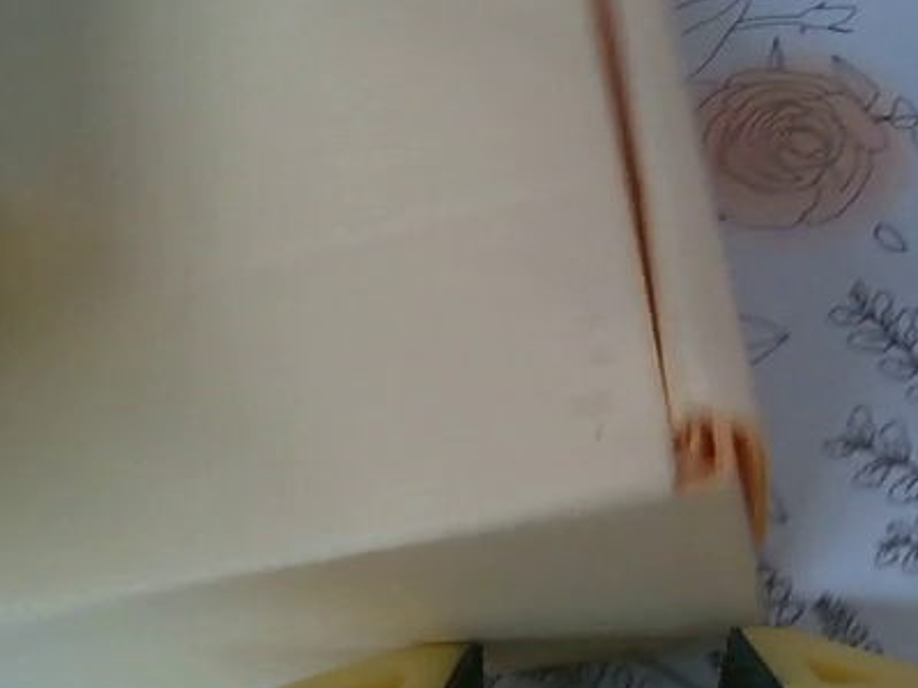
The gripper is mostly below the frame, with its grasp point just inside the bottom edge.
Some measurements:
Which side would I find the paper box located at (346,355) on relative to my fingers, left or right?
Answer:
The answer is left.
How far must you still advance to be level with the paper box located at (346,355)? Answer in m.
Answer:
0.007 meters in the pointing direction.
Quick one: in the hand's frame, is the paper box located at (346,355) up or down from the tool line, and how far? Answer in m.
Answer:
Shift 0.033 meters up.
